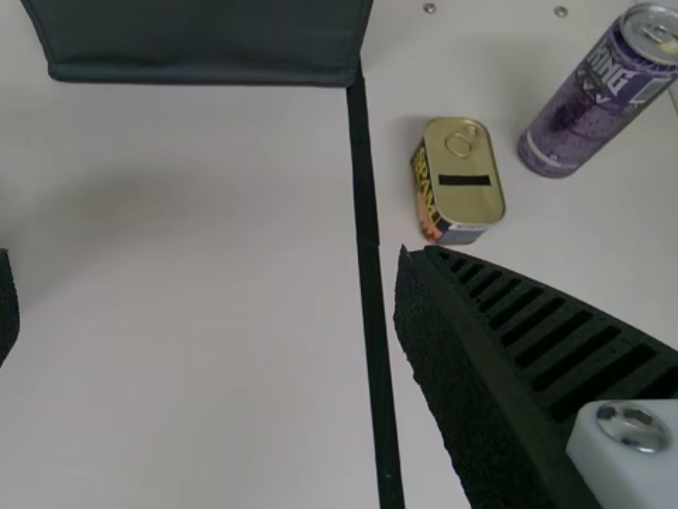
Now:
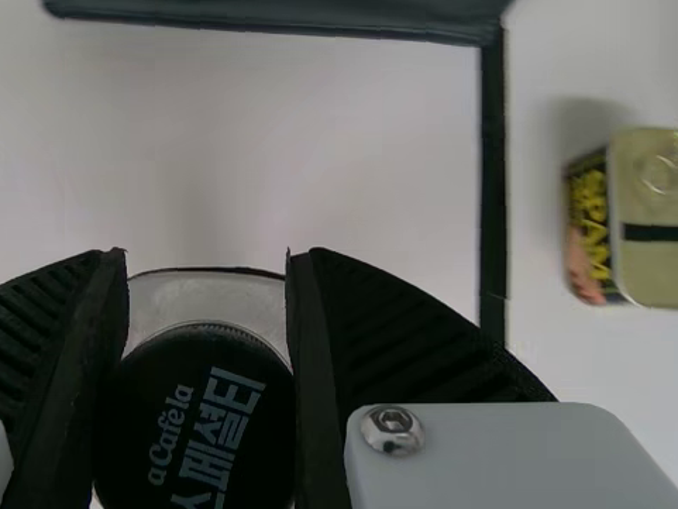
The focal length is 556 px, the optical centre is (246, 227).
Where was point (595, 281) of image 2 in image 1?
[431, 219]
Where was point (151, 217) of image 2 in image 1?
[123, 202]
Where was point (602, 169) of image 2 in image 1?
[423, 145]
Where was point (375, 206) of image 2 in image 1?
[280, 188]
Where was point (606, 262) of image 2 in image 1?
[432, 202]
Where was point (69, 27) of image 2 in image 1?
[71, 89]
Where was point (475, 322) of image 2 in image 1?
[357, 260]
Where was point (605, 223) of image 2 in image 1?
[428, 177]
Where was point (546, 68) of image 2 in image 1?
[393, 100]
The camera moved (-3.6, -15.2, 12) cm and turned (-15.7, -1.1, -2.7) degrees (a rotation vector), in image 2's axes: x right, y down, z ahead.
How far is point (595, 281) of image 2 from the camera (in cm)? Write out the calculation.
Same point in image 1: (431, 219)
Lens distortion: small
With the camera's turn undone = (431, 219) rotated by (15.7, 1.1, 2.7) degrees = (455, 71)
Disparity in y = 71 − 281 = -210 px
Pixels from centre = 71 − 227 = -156 px
Depth = (focal length × move down − pixels from centre × move ahead) / disparity = (556 × (-15.2) − (-156) × 12) / (-210) = (-8451.2 − (-1872)) / (-210) = -6579.2 / (-210) = 31.3 cm
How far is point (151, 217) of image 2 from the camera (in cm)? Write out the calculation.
Same point in image 1: (123, 202)
Lens distortion: small
With the camera's turn undone = (123, 202) rotated by (15.7, 1.1, 2.7) degrees = (133, 38)
Disparity in y = 38 − 217 = -179 px
Pixels from centre = 38 − 227 = -189 px
Depth = (focal length × move down − pixels from centre × move ahead) / disparity = (556 × (-15.2) − (-189) × 12) / (-179) = (-8451.2 − (-2268)) / (-179) = -6183.2 / (-179) = 34.5 cm
